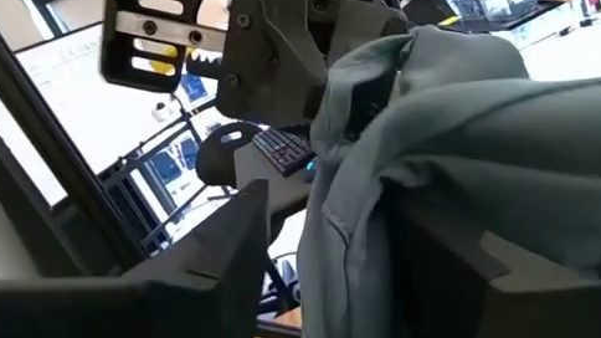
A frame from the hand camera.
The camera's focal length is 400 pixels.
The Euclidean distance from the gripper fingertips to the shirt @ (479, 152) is 4.0 centimeters.
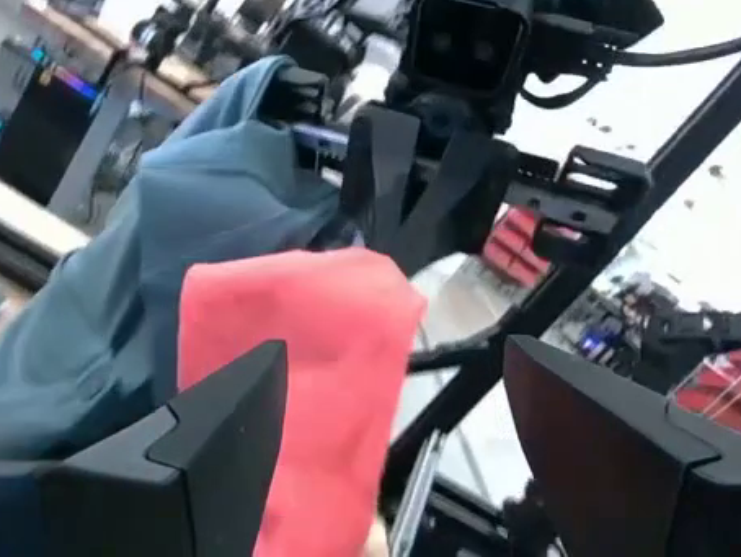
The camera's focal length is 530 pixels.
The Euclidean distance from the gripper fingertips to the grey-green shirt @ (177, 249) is 14.5 centimeters.
